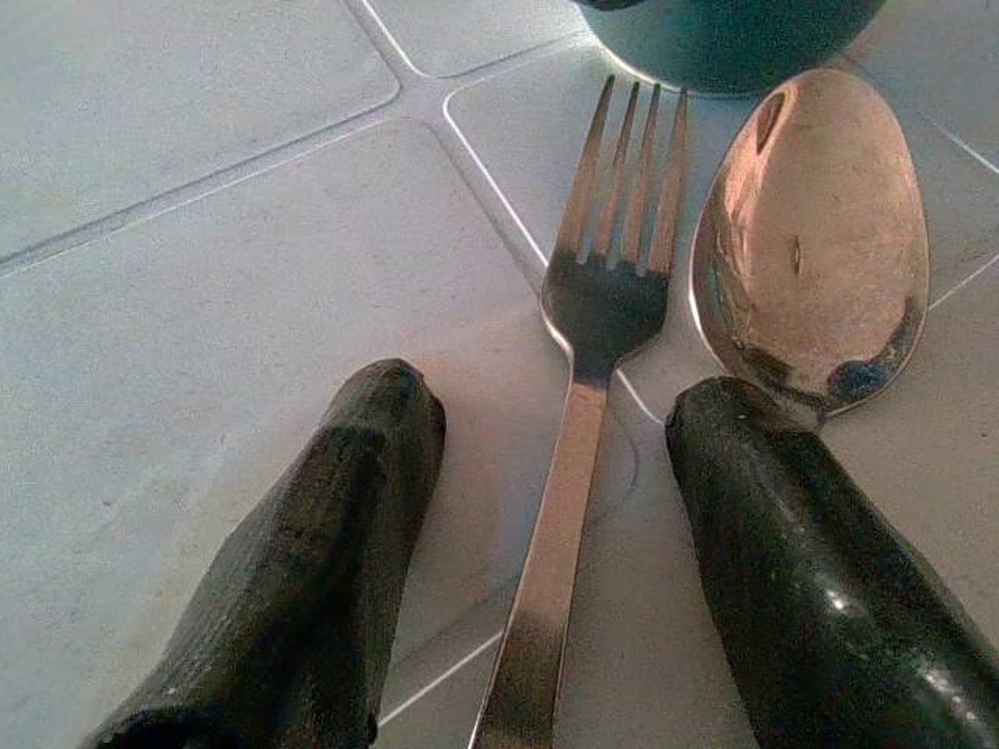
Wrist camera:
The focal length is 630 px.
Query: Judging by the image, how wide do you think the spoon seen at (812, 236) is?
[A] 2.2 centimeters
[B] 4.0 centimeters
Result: [B] 4.0 centimeters
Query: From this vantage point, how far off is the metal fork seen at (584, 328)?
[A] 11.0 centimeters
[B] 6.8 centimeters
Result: [A] 11.0 centimeters
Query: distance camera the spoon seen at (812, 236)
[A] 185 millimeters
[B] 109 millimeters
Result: [B] 109 millimeters
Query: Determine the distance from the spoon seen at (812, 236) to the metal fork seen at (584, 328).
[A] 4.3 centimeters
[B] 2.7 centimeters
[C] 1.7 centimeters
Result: [A] 4.3 centimeters
